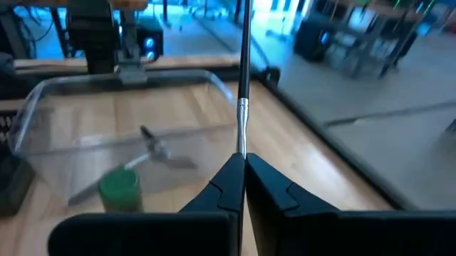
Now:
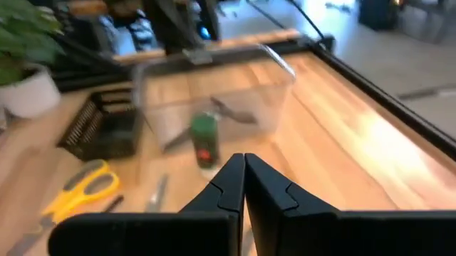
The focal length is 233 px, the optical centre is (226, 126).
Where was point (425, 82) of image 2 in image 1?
[347, 111]
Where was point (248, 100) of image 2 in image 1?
[186, 144]
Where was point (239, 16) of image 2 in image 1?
[184, 30]
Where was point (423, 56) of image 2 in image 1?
[345, 88]
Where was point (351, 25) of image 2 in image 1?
[288, 54]
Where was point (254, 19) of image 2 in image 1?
[199, 36]
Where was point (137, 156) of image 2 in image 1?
[20, 216]
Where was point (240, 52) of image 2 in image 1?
[182, 74]
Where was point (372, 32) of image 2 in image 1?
[305, 62]
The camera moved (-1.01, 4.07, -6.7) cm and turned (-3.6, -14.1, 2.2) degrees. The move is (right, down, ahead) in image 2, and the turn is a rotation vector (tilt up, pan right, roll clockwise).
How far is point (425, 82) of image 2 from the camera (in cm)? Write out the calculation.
Same point in image 1: (347, 111)
Lens distortion: small
Without the rotation = (347, 111) rotated by (3.6, 14.1, -2.2) degrees = (433, 85)
Shift in x = 433 - 425 = 8 px, too small to triangulate
Depth by eye ~ 198.6 cm
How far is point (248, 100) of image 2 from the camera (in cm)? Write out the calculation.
Same point in image 1: (186, 144)
Lens distortion: small
Without the rotation = (186, 144) rotated by (3.6, 14.1, -2.2) degrees = (244, 130)
Shift in y = 130 - 100 = 30 px
Pixels from centre = 130 - 126 = 4 px
Depth = (focal length * move down - pixels from centre * move ahead) / shift = (233 * 4.07 - 4 * (-6.7)) / 30 = (948.31 - (-26.8)) / 30 = 975.11 / 30 = 32.5 cm
